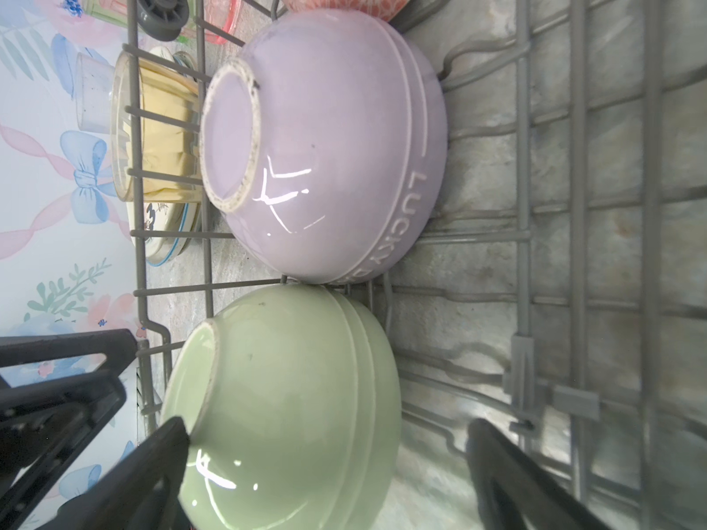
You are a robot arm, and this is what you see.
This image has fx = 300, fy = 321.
Which is the closer of the two, the point at (253, 360) or the point at (135, 165)?
Answer:
The point at (253, 360).
How far is the point at (114, 350) located from the point at (541, 496)? [centimetres]
Answer:
18 centimetres.
So how far away from us is the point at (541, 496) in this picture? [centimetres]
Answer:
7 centimetres.
Is the point at (114, 350) at a shallower depth than the point at (329, 311)?
Answer:
No.
Can you tell how far the point at (622, 24) is from the camera? [centimetres]
Answer:
10 centimetres.
Report the depth value at the point at (609, 263). [centimetres]
Answer:
10 centimetres.
